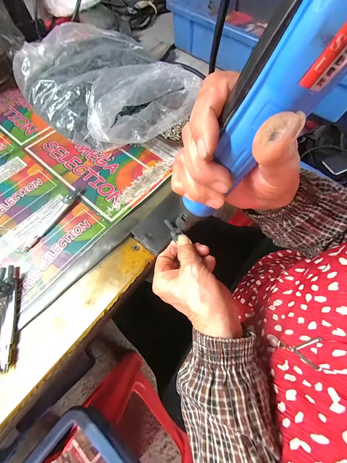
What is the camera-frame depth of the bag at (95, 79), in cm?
34.7
